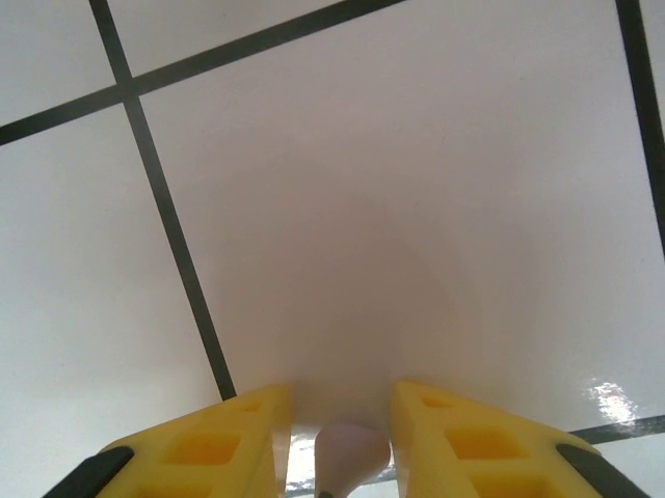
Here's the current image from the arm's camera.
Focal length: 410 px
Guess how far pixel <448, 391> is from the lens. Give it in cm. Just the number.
9.0
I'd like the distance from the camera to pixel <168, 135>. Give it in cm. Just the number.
8.9
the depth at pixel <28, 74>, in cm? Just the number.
9.0
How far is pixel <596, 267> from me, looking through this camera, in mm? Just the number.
83
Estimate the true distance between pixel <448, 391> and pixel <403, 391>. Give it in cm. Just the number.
1.3
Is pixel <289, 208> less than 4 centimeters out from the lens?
nope
